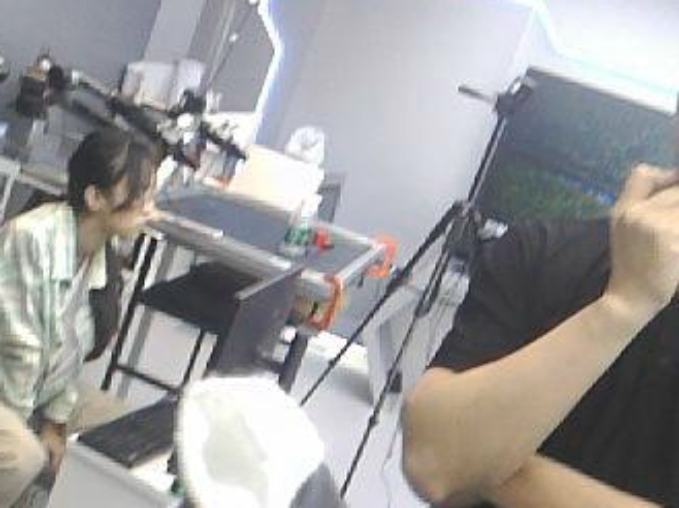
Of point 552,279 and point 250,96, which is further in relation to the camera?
point 250,96

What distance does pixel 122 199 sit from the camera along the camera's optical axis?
2.21m

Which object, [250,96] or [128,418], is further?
[250,96]

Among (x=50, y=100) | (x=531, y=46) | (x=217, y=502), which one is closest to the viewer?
(x=217, y=502)

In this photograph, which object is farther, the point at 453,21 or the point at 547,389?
the point at 453,21

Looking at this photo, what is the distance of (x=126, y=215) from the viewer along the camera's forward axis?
7.337 feet

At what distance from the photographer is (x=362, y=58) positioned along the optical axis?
547.6cm

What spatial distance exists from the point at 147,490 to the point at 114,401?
1.457 feet

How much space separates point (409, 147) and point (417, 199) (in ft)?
0.90

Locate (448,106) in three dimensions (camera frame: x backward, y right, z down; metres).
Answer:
(-5.381, 0.564, -0.767)

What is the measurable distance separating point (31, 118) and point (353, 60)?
2.54 metres

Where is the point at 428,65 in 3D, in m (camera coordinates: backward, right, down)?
(-5.405, 0.459, -0.987)

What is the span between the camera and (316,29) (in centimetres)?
552.8

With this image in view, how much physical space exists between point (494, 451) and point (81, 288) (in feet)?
5.04

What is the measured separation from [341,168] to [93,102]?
2.68 metres

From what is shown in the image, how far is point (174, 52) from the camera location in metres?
5.72

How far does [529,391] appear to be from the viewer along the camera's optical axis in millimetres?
888

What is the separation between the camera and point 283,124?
18.180 ft

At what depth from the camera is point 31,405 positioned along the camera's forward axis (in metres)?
2.20

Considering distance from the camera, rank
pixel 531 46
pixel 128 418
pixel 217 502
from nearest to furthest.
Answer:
pixel 217 502 < pixel 128 418 < pixel 531 46

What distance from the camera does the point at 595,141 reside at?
5029mm

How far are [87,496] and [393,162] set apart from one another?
3.54 meters

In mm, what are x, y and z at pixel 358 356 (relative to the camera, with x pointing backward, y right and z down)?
(-5373, 96, 537)
